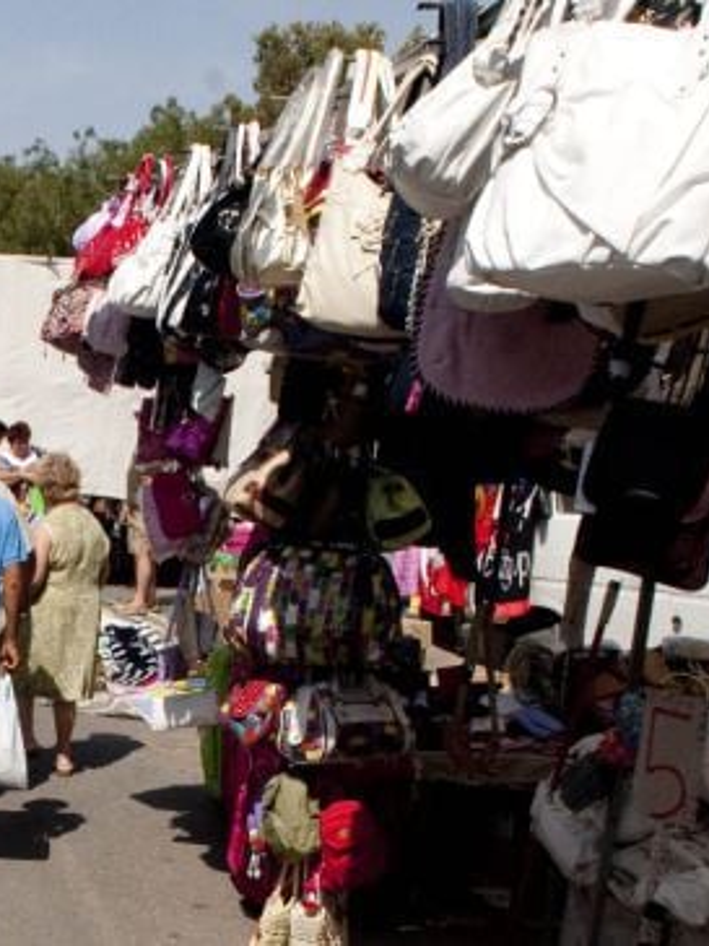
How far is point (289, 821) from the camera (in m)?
6.664
